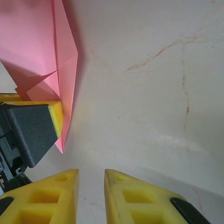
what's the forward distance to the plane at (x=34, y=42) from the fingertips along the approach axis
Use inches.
The plane at (x=34, y=42): 4 in.

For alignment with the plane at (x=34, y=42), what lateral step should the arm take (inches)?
2 in to the left, approximately.

